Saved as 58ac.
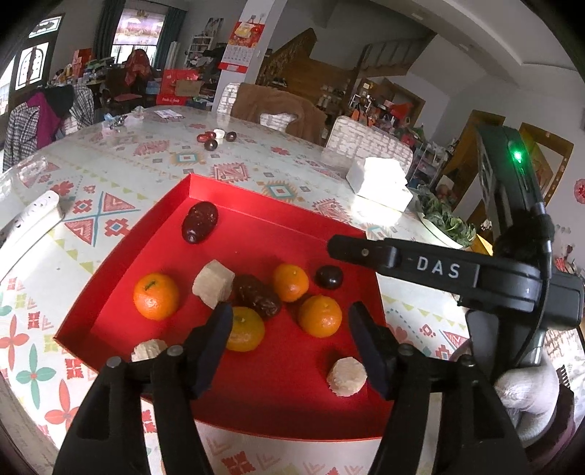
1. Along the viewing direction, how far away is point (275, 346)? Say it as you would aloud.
six inches
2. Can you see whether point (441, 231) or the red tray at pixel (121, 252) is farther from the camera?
point (441, 231)
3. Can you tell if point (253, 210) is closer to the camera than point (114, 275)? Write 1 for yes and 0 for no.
0
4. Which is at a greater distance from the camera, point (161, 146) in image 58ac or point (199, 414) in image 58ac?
point (161, 146) in image 58ac
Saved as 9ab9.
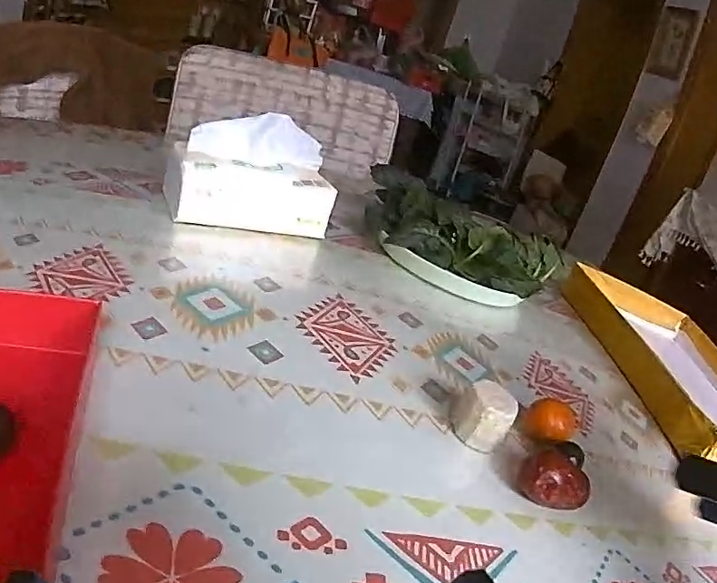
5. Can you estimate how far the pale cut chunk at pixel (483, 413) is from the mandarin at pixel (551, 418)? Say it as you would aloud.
two inches
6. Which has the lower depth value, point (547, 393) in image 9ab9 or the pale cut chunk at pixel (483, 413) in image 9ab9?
the pale cut chunk at pixel (483, 413) in image 9ab9
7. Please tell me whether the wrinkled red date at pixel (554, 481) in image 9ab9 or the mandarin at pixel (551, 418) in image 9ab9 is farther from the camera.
the mandarin
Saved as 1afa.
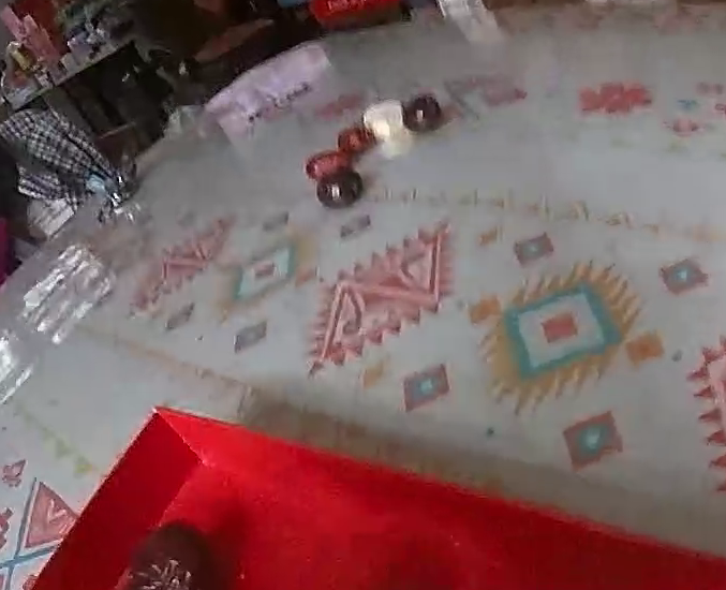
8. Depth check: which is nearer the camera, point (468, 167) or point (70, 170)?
point (468, 167)
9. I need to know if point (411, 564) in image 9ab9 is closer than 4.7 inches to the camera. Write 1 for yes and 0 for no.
0
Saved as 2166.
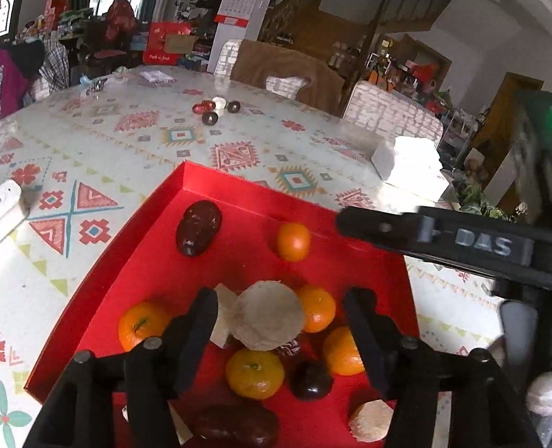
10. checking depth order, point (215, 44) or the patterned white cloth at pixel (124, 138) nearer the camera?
the patterned white cloth at pixel (124, 138)
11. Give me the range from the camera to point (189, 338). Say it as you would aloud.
three inches
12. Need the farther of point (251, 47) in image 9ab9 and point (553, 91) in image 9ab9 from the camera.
point (553, 91) in image 9ab9
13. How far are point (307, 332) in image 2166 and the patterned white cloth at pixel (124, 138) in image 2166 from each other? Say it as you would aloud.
thirteen inches
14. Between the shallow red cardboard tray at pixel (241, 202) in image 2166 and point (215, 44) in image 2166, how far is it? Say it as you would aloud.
one hundred two inches
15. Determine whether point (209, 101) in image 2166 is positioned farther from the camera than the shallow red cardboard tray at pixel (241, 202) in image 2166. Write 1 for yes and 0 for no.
1
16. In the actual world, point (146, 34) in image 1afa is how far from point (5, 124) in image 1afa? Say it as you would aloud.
ninety-six inches
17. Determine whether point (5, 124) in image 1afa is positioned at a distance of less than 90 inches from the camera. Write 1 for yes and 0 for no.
1
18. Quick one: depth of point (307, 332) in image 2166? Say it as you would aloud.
seven inches
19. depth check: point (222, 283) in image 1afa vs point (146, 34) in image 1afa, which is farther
point (146, 34) in image 1afa
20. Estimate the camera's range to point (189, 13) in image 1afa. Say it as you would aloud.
one hundred twenty-six inches
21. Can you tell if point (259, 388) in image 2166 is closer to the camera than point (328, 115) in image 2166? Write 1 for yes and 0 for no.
1
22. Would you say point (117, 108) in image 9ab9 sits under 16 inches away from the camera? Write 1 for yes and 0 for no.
0
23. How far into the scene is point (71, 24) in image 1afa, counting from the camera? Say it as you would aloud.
one hundred thirty-six inches
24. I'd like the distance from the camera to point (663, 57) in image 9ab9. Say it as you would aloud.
one hundred three inches
